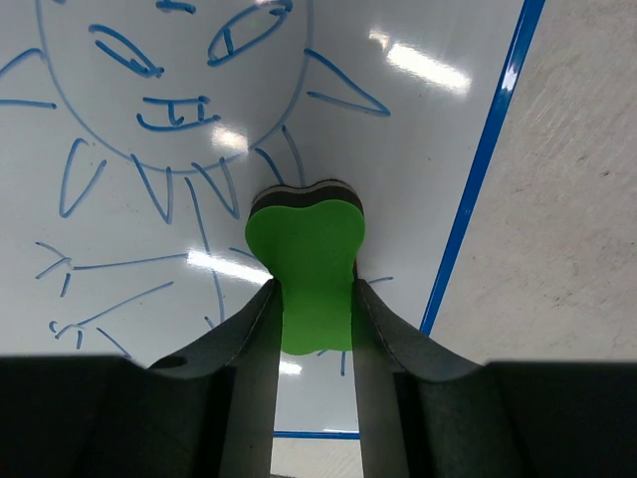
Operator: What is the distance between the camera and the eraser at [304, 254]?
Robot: 13.4cm
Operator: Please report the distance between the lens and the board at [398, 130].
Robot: 13.0cm
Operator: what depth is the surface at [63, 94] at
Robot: 12.0cm
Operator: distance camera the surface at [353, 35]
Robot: 11.3cm
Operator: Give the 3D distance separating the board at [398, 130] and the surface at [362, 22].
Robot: 3.5cm
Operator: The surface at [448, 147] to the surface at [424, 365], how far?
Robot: 8.7cm
